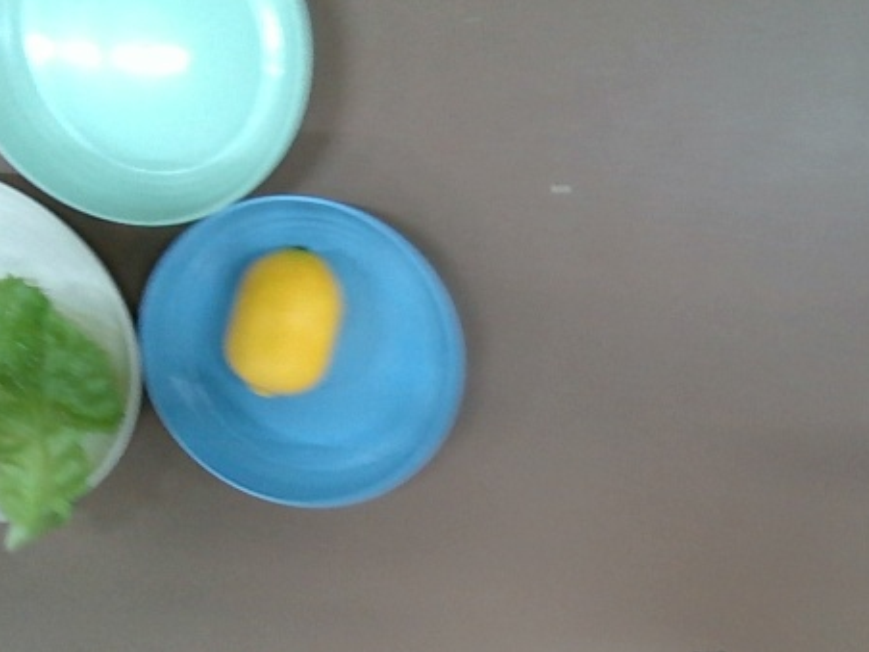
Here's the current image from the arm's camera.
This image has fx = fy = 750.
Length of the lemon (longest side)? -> 0.086 m.
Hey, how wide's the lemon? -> 0.059 m.
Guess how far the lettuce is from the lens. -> 0.437 m.
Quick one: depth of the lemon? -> 0.412 m.
